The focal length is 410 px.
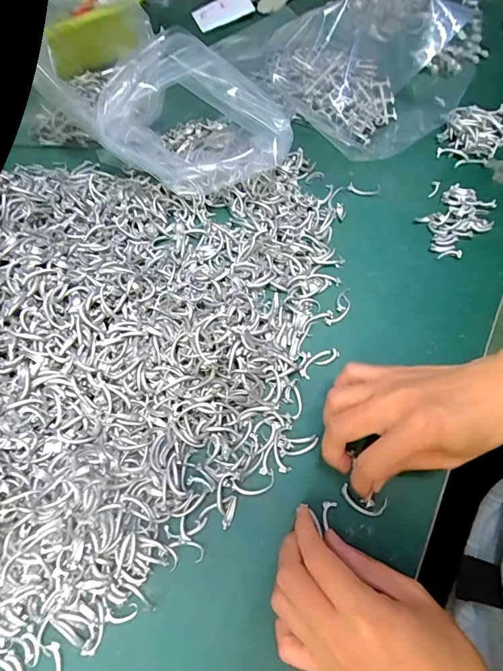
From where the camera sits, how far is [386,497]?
0.281 meters

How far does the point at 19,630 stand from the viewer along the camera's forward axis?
10.25 inches

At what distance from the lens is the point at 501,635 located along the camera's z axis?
30.2cm

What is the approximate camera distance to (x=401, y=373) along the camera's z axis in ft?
0.912

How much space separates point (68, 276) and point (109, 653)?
0.848 ft

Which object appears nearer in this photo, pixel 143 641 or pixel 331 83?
pixel 143 641

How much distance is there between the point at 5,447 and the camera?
275 mm

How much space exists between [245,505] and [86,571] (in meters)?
0.108

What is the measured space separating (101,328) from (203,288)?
0.091 meters

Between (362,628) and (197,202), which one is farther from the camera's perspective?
(197,202)

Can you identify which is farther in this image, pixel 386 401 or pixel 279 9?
pixel 279 9

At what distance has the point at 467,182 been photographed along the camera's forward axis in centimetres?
40.1

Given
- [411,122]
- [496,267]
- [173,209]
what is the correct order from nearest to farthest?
[496,267] → [173,209] → [411,122]

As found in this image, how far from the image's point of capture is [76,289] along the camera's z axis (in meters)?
0.319

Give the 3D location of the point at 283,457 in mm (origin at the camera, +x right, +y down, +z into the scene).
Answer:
(23, 89, 300)

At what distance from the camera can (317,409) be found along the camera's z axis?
317mm

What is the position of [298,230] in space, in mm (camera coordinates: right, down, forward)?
(44, -97, 379)

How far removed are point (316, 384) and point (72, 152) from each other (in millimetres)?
367

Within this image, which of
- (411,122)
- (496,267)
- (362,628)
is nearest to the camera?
(362,628)

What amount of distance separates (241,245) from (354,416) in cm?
19.4

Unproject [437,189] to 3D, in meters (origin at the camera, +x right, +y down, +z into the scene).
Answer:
(0.180, -0.141, 0.400)

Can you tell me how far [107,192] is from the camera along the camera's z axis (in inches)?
15.76

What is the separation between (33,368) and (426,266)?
0.335 metres
